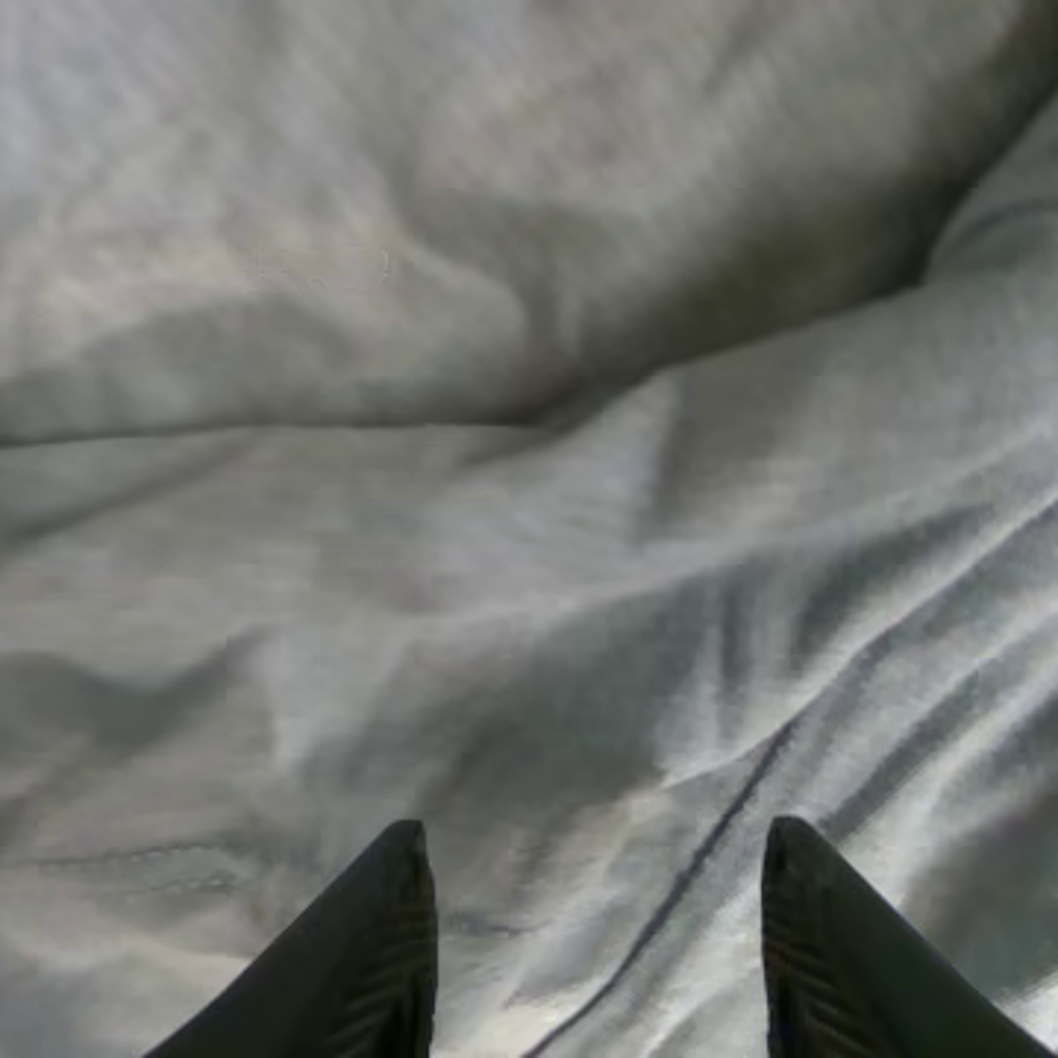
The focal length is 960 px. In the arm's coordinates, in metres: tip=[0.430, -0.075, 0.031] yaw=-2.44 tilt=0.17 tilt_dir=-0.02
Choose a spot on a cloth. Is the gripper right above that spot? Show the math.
Cloth: pixel (586, 430)
Spot straight below the gripper: (617, 772)
Error right in the image ≈ -0.003 m
Error up in the image ≈ 0.041 m
Image right, in the arm's axes = (cos(yaw), sin(yaw)) = (cos(-2.44), sin(-2.44)) = (-0.764, -0.645)
Image up, in the arm's axes = (-sin(yaw), cos(yaw)) = (0.645, -0.764)
Move = error right × image right + error up × image up = -0.003 × (-0.764, -0.645) + 0.041 × (0.645, -0.764) = (0.029, -0.029) m
Goal = tip + move = (0.430, -0.075) + (0.029, -0.029) = (0.459, -0.104) m
Length of the move = √(0.029² + (-0.029)²) = 0.041 m
Lined up (within 0.02 m)? 0.041 ≥ 0.02, so no
